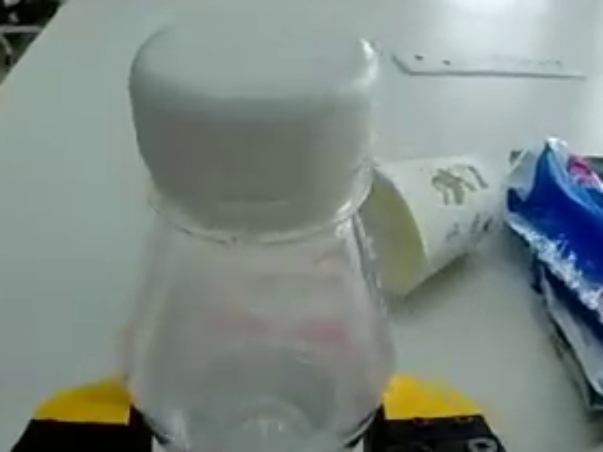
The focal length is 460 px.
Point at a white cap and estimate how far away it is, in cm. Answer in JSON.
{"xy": [251, 102], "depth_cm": 4.8}
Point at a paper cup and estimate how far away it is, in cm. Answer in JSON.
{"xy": [429, 210], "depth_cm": 20.4}
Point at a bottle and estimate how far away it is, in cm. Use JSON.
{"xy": [260, 344], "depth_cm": 6.6}
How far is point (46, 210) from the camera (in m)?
0.286
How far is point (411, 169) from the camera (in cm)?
22.1
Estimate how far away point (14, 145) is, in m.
0.350
